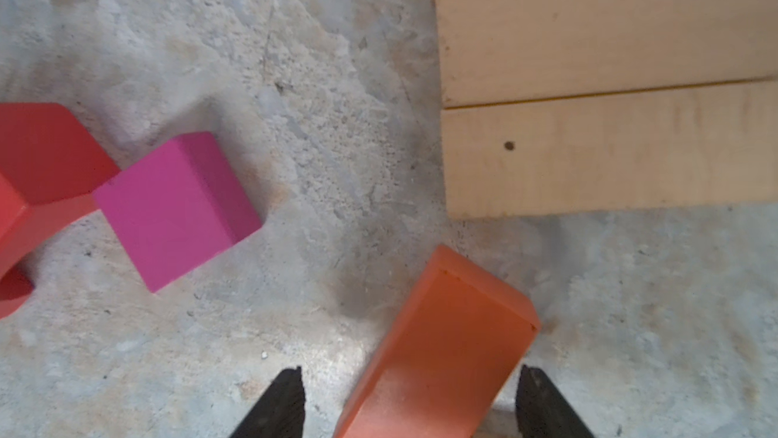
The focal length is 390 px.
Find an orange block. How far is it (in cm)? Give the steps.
Position in the image: (454, 345)
Endpoints: (379, 347), (486, 412)
Size in the image = √((486 - 379)² + (412 - 347)²) = 125 px
Actual size ≈ 3.1 cm
Depth = focal length · actual size / size in the image = 390 · 3.1 / 125 = 9.7 cm
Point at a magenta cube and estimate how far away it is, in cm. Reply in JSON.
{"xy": [177, 208], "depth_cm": 10.0}
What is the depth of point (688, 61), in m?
0.08
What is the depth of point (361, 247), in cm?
11.3
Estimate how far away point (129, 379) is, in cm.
12.7
